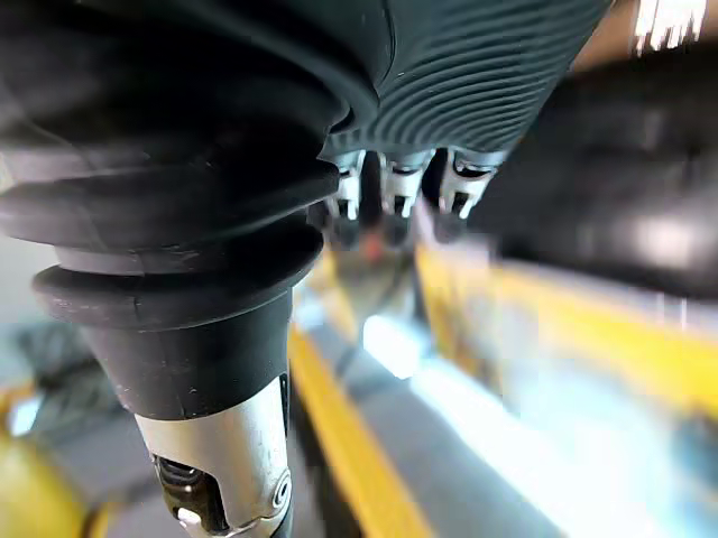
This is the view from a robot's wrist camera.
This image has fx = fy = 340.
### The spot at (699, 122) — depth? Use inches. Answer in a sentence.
The spot at (699, 122) is at a depth of 6.2 inches.

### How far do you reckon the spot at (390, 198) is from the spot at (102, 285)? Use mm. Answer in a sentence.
The vector from the spot at (390, 198) to the spot at (102, 285) has a length of 125 millimeters.

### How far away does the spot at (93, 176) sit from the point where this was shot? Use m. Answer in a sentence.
The spot at (93, 176) has a depth from the camera of 0.047 meters.

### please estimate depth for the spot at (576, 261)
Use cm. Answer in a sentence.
The z-distance from the camera to the spot at (576, 261) is 16.9 centimeters.

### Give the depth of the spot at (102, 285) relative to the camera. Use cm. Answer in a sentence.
The camera is separated from the spot at (102, 285) by 5.3 centimeters.

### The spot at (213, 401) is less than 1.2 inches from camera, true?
No.

